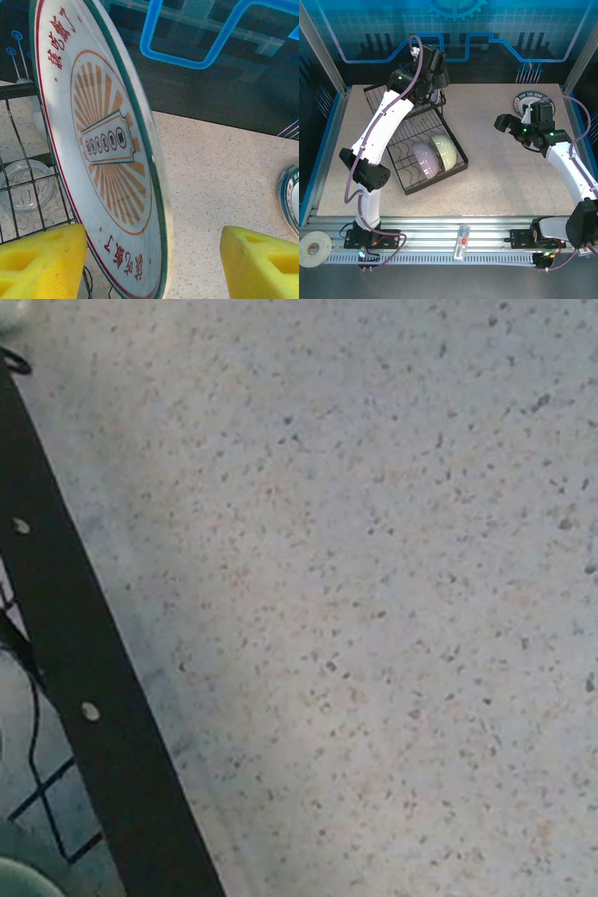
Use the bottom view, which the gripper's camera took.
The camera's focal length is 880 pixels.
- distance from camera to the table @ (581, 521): 28 centimetres
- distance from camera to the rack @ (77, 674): 34 centimetres
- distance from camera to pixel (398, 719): 31 centimetres
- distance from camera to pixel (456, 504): 31 centimetres
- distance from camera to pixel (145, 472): 41 centimetres
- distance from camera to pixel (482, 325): 32 centimetres
